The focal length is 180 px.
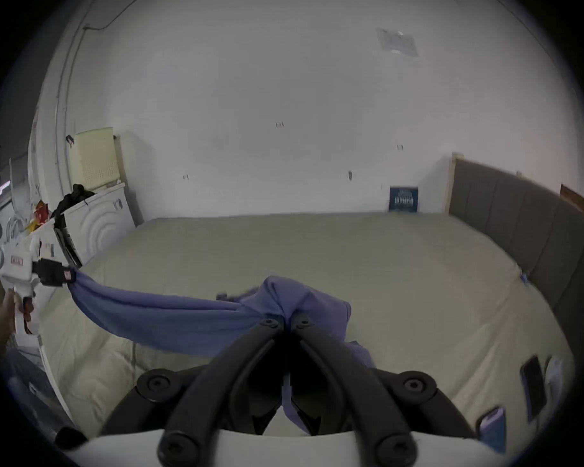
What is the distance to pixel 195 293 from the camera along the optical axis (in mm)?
425

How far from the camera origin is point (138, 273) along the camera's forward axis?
509 millimetres

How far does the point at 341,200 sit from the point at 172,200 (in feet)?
3.612

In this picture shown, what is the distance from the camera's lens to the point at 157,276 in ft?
1.611

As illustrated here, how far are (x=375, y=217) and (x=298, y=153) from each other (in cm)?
48.9

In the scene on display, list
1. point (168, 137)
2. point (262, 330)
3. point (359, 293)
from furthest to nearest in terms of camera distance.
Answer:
point (168, 137) > point (359, 293) > point (262, 330)

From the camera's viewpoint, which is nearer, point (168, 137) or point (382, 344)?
point (382, 344)

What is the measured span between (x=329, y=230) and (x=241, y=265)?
363mm

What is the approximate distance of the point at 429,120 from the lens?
652 millimetres

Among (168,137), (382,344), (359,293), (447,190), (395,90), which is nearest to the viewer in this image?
(382,344)

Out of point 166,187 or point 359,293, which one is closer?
point 359,293

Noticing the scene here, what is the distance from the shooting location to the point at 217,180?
0.970 meters

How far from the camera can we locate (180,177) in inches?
39.01

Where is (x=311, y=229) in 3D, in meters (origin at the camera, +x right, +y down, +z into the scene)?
(0.080, -0.015, 0.726)

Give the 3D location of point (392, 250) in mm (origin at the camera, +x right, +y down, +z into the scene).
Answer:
(324, 54, 526)

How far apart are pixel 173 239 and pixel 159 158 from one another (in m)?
0.654

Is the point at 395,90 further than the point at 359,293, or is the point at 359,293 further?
the point at 395,90

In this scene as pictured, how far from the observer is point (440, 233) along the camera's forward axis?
56.6cm

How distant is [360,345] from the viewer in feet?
0.895

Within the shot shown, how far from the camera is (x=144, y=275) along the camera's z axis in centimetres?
50.0

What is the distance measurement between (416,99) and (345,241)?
85.3 cm

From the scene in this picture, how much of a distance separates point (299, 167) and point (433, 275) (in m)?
0.752

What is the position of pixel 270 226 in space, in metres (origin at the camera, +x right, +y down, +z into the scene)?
(-0.097, -0.030, 0.800)
